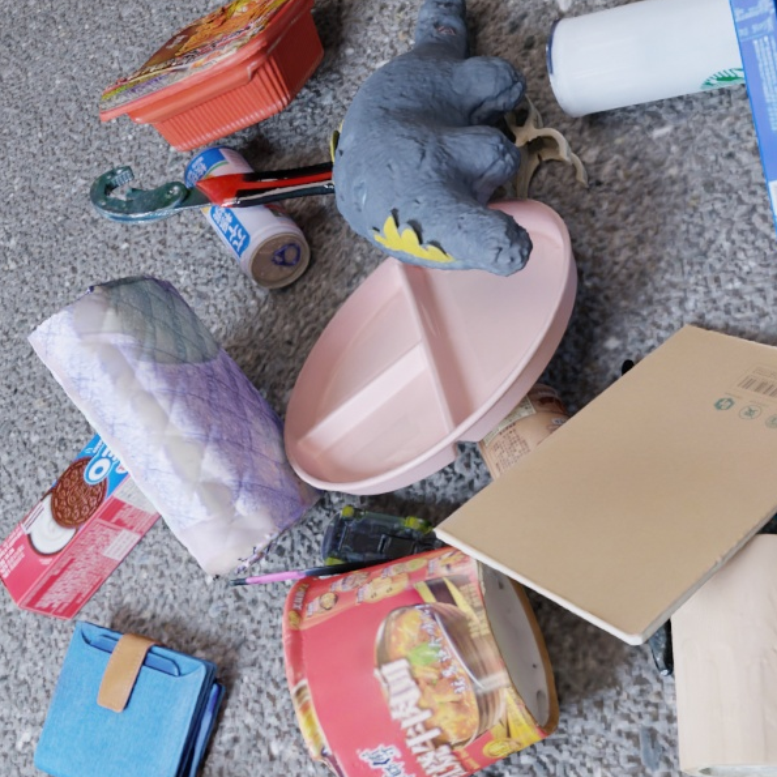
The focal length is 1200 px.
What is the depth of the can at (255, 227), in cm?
93.1
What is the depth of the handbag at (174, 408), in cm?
76.5
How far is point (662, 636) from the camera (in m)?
0.67
